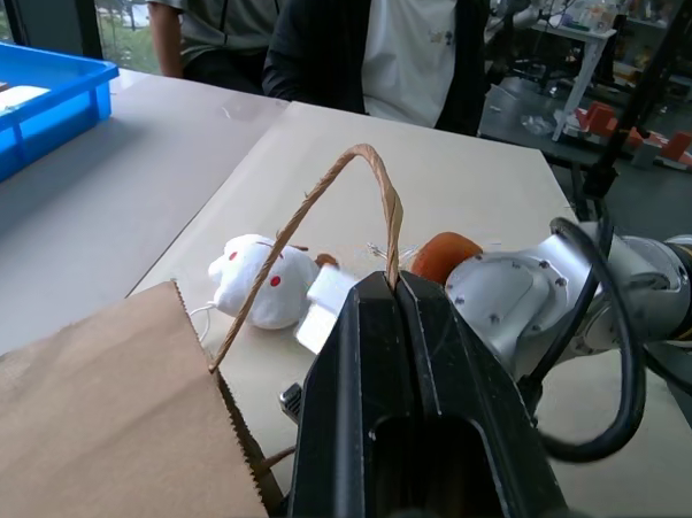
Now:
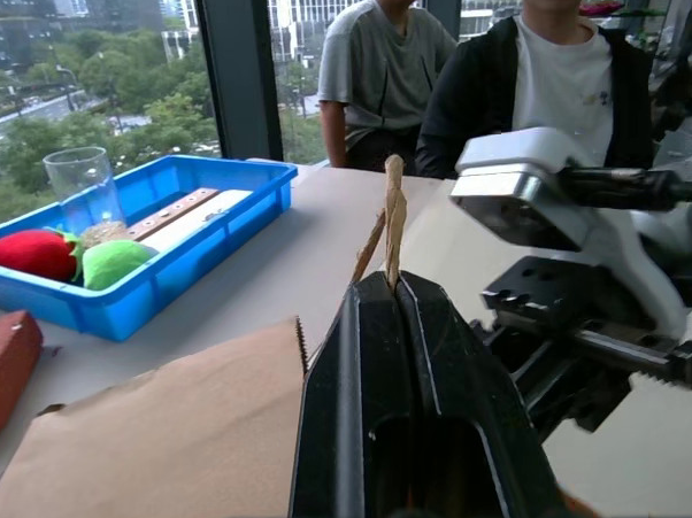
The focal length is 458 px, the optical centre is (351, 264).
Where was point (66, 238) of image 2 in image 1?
out of view
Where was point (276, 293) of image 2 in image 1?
[93, 212]
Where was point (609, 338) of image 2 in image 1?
moved
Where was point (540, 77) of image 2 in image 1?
[392, 7]
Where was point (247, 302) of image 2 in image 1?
[52, 223]
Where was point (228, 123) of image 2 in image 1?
[21, 11]
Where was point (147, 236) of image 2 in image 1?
out of view
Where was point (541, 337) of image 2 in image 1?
moved
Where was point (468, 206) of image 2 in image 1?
moved
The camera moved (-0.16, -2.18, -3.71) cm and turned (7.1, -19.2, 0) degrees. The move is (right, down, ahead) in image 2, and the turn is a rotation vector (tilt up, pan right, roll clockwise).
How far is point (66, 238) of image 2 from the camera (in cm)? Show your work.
In image 1: out of view, so can't triangulate
Estimated depth ≈ 47.3 cm
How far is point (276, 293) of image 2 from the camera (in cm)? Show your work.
In image 1: (93, 212)
Lens distortion: small
With the camera's turn undone = (93, 212) rotated by (-7.1, 19.2, 0) degrees = (270, 272)
Disparity in y = 272 - 293 = -21 px
Pixels from centre = 272 - 264 = 8 px
Depth = (focal length · move down - pixels from centre · move ahead) / disparity = (458 · (-2.18) - 8 · (-3.71)) / (-21) = (-998.44 - (-29.68)) / (-21) = -968.76 / (-21) = 46.1 cm
